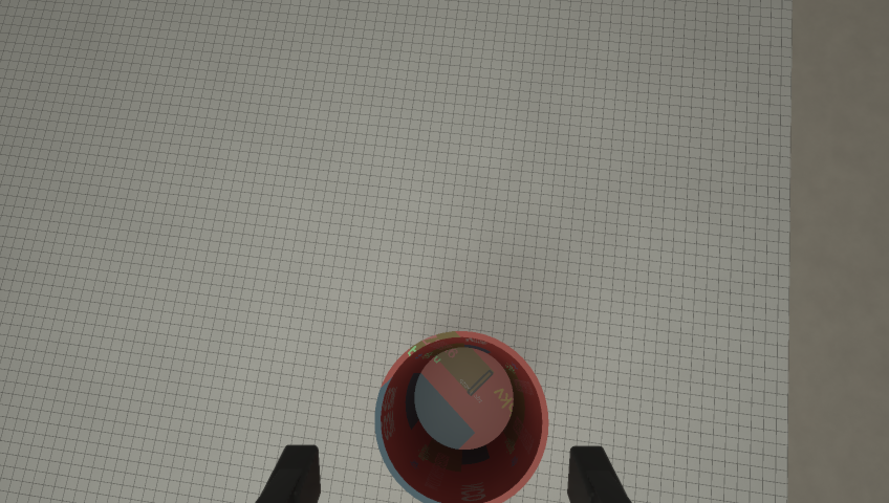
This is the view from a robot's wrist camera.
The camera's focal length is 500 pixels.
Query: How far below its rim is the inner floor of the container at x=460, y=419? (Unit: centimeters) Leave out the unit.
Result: 11.9
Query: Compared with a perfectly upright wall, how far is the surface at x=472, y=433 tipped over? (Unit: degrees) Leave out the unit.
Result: 90
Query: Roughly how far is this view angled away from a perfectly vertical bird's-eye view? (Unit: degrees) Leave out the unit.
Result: 11
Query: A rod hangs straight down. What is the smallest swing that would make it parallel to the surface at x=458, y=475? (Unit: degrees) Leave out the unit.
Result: 3
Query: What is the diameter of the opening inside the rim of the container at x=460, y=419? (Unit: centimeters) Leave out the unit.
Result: 9.1
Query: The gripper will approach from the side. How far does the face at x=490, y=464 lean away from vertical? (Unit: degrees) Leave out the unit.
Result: 3
